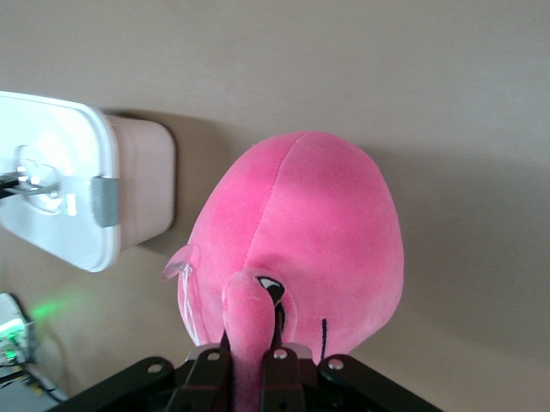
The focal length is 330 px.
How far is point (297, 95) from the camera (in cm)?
42.5
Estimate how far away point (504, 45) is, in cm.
31.2
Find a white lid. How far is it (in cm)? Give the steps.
Position in the image: (58, 142)
Edge pixels: (59, 99), (59, 257)
Apparent size = 257 - 99 = 158 px
True size ≈ 23.1 cm
Distance from the camera = focal length × true size / apparent size = 330 × 23.1 / 158 = 48.2 cm
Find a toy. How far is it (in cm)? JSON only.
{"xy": [296, 222], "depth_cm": 17.9}
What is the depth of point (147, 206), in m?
0.482
